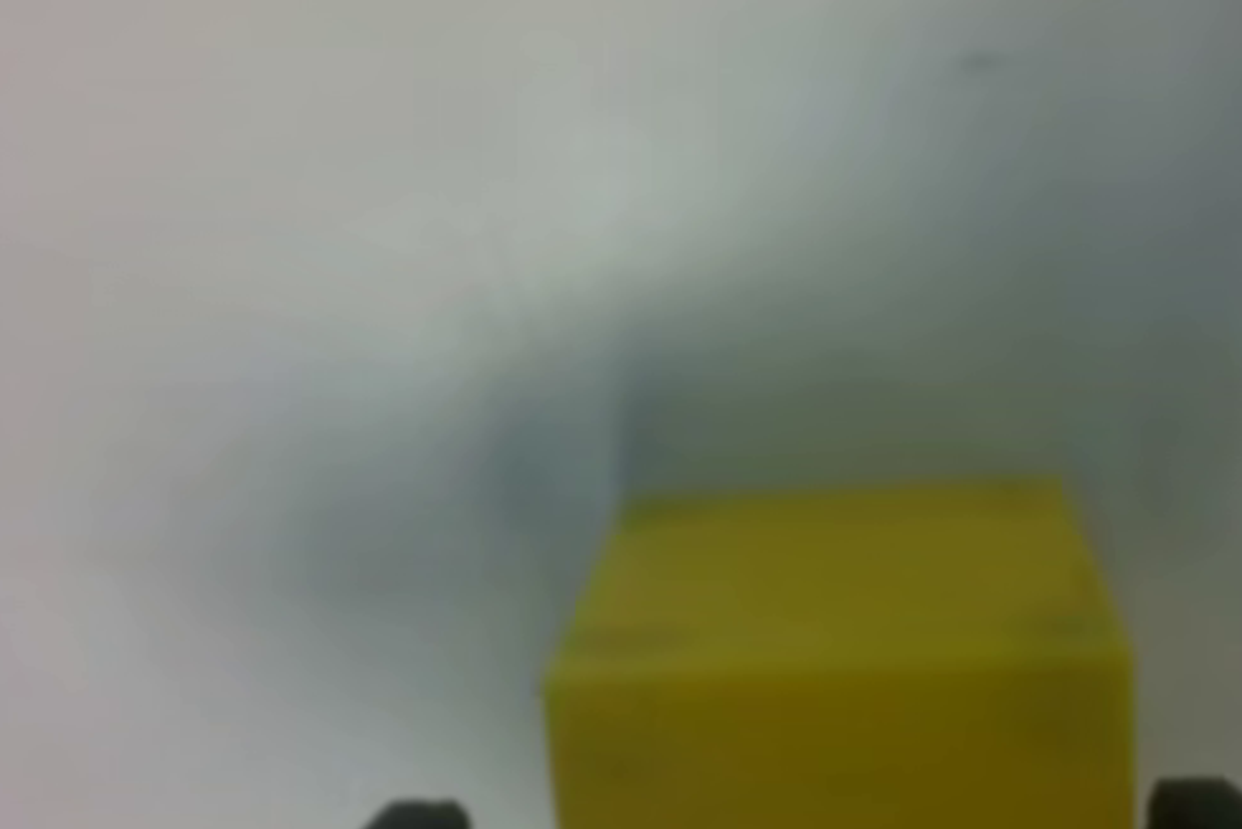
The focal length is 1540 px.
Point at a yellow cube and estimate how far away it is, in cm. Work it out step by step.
Pixel: (840, 799)
Edge pixels: (553, 792), (1134, 792)
Size in the image = 1134 - 553 = 581 px
Real size ~ 3.9 cm
Depth = focal length * real size / size in the image = 1540 * 3.9 / 581 = 10.3 cm
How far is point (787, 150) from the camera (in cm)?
12.8
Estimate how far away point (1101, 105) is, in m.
0.123
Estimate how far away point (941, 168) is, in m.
0.127
